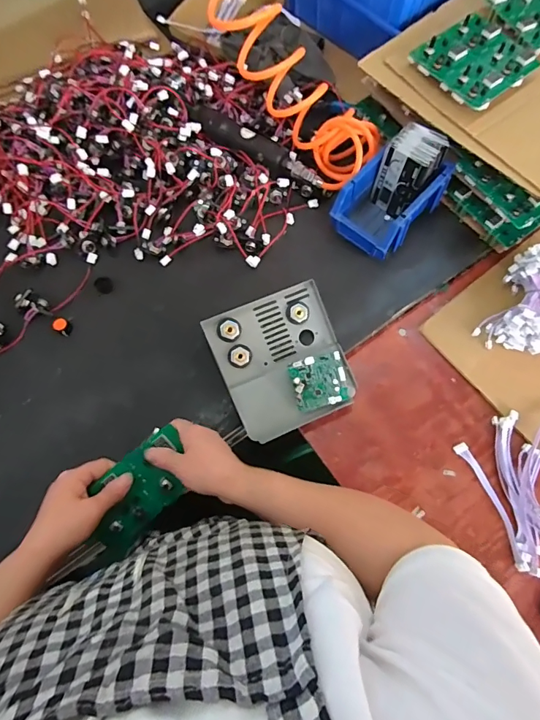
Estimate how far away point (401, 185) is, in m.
0.561
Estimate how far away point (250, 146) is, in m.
0.627
